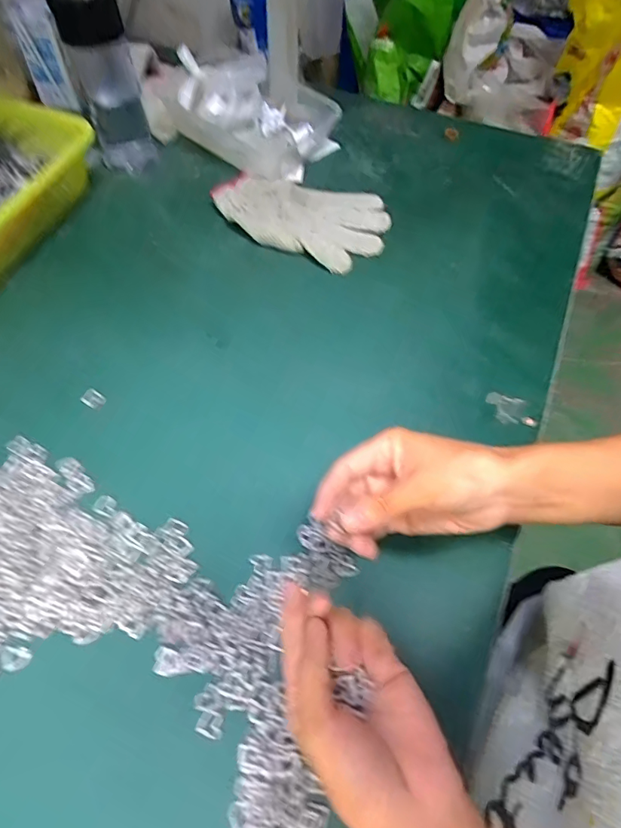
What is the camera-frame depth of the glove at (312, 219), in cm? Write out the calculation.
Edge pixels: (211, 199), (391, 225)
Real size parallel to the image plane ≈ 21.5 cm
Apparent size = sqrt((391 - 211)^2 + (225 - 199)^2) = 182 px
Focal length ≈ 470 px
Depth = focal length * real size / apparent size = 470 * 21.5 / 182 = 55.5 cm
